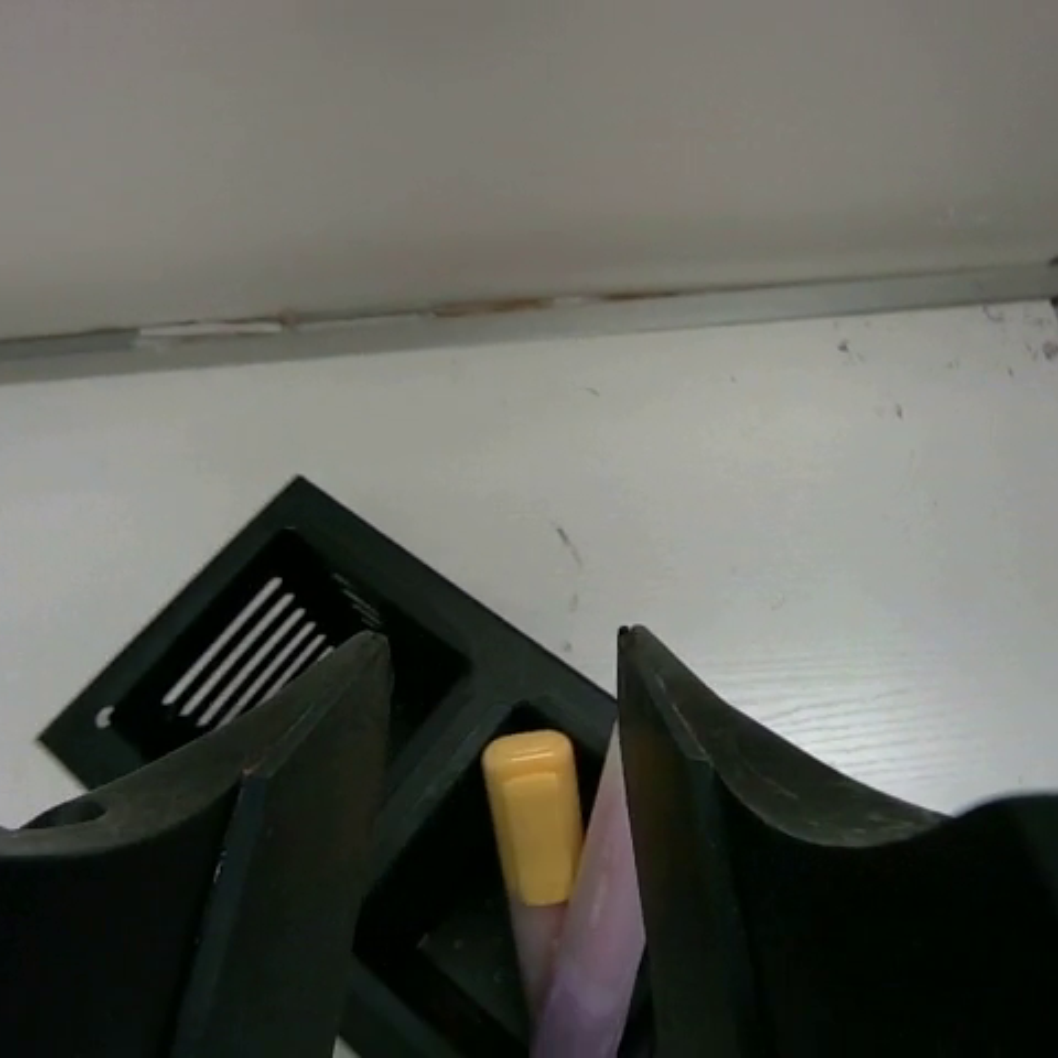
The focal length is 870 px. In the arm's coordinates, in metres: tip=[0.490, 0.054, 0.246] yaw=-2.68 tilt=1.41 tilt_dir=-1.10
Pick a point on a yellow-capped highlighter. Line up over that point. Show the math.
Yellow-capped highlighter: at (532, 781)
Where the gripper would land: (537, 776)
Gap right in the picture: about -0.002 m
Gap up in the picture: about -0.001 m
Picture right, in the arm's axes = (cos(yaw), sin(yaw)) = (cos(-2.68), sin(-2.68)) = (-0.895, -0.445)
Picture up, in the arm's axes = (-sin(yaw), cos(yaw)) = (0.445, -0.895)
Move = gap right * picture right + gap up * picture up = -0.002 * (-0.895, -0.445) + (-0.001) * (0.445, -0.895) = (0.001, 0.002) m
Target = tip + move = (0.490, 0.054) + (0.001, 0.002) = (0.491, 0.056) m
Distance to move = sqrt(0.001^2 + 0.002^2) = 0.002 m
Lined up before moving (within 0.02 m)? 0.002 < 0.02, so yes
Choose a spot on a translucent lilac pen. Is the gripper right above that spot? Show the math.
Translucent lilac pen: at (605, 935)
Where the gripper would land: (537, 776)
Gap right in the picture: about 0.015 m
Gap up in the picture: about -0.035 m
Picture right, in the arm's axes = (cos(yaw), sin(yaw)) = (cos(-2.68), sin(-2.68)) = (-0.895, -0.445)
Picture up, in the arm's axes = (-sin(yaw), cos(yaw)) = (0.445, -0.895)
Move = gap right * picture right + gap up * picture up = 0.015 * (-0.895, -0.445) + (-0.035) * (0.445, -0.895) = (-0.029, 0.025) m
Target = tip + move = (0.490, 0.054) + (-0.029, 0.025) = (0.461, 0.079) m
Distance to move = sqrt((-0.029)^2 + 0.025^2) = 0.038 m
Lined up (within 0.02 m)? 0.038 >= 0.02, so no
